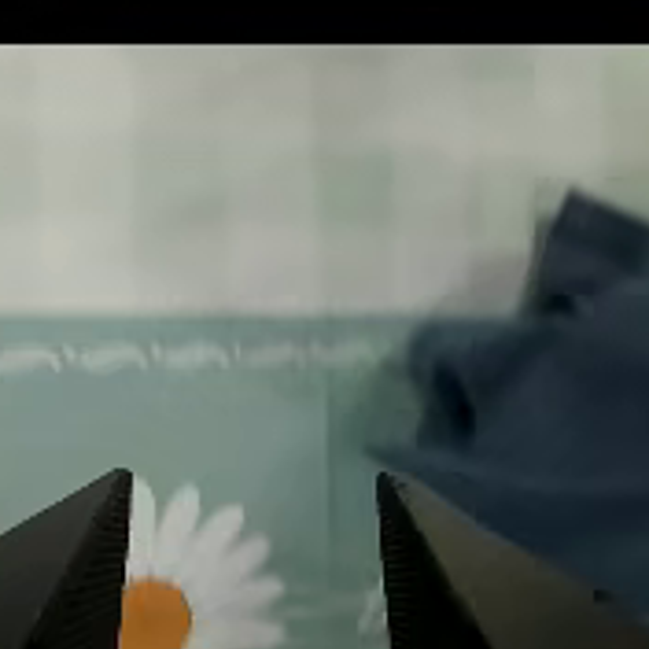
Input: camera distance: pixel 639,488 less than pixel 164,459?
Output: no
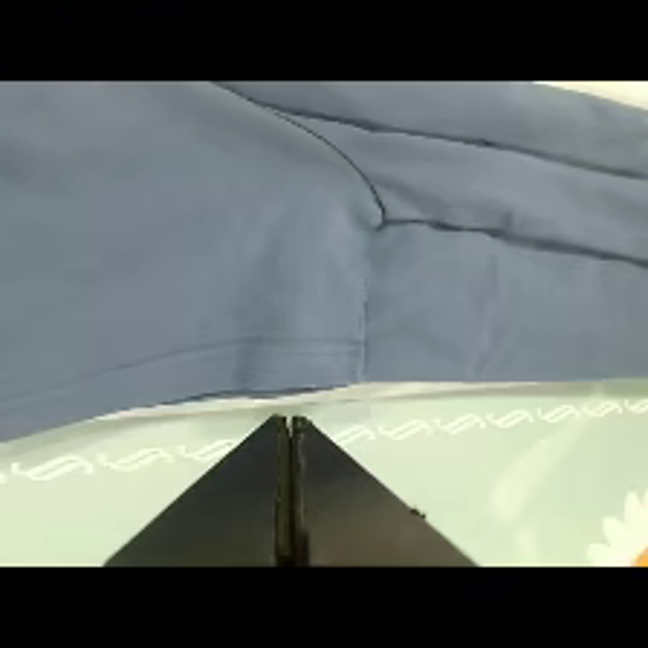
Input: camera distance: pixel 186,328 less than pixel 432,351?
Output: yes
